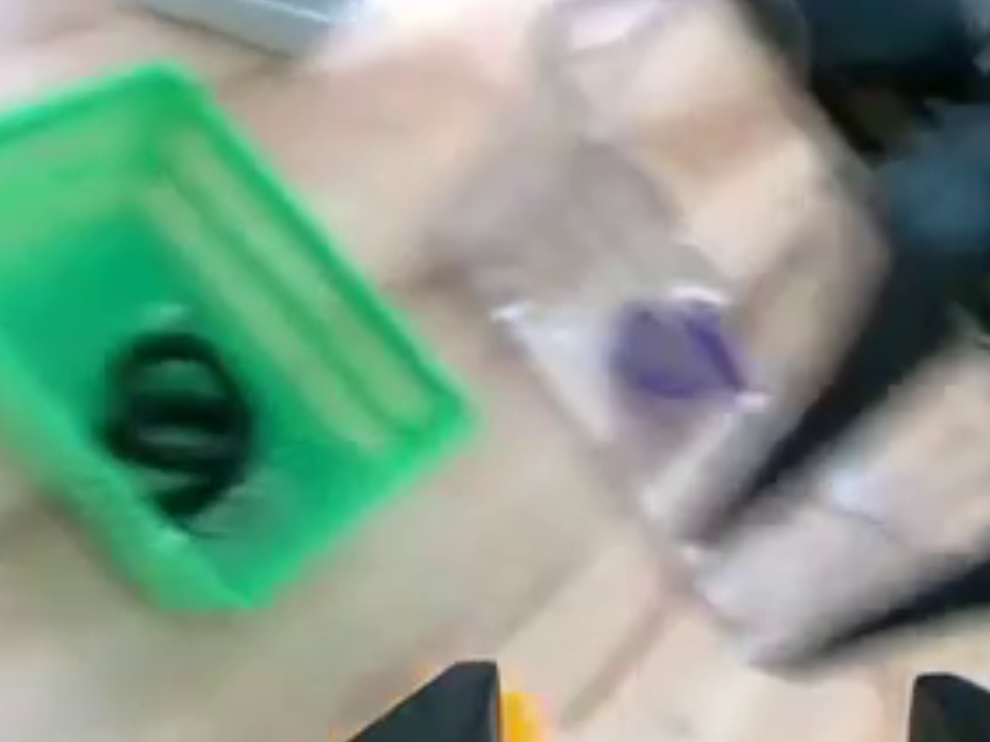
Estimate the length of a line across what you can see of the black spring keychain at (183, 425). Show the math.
Real size ≈ 6.0 cm
Endpoints: (123, 355), (235, 485)
Size in the image = √((235 − 123)² + (485 − 355)²) = 172 px
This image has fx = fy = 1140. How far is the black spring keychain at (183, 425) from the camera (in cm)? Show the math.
Depth = focal length × real size / size in the image = 1140 × 6.0 / 172 = 39.8 cm
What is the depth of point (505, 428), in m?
0.467
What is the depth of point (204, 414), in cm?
38.2
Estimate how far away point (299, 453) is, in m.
0.404
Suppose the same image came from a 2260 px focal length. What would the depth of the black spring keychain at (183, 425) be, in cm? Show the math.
Depth = focal length × real size / size in the image = 2260 × 6.0 / 172 = 78.8 cm
